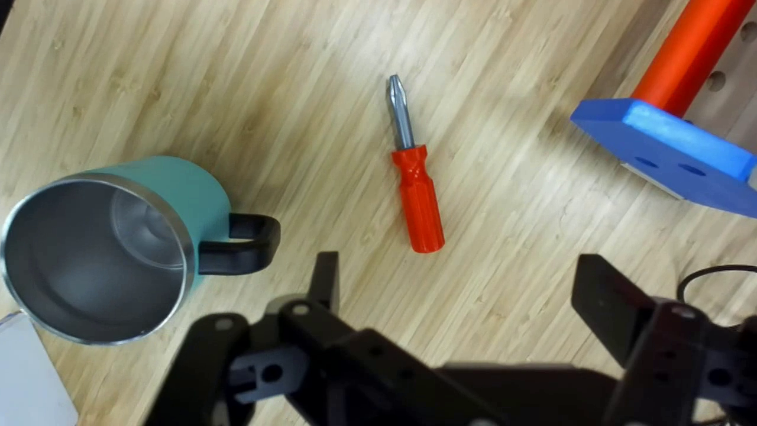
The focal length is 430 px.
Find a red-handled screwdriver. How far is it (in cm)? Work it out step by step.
Location: (412, 167)
Opposite edges: (392, 75), (429, 253)
Apparent size = √((429 − 392)² + (253 − 75)²) = 182 px
True size ≈ 13.0 cm
Distance = focal length × true size ÷ apparent size = 430 × 13.0 ÷ 182 = 30.7 cm
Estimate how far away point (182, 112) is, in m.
0.300
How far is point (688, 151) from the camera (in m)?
0.239
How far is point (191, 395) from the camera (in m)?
0.084
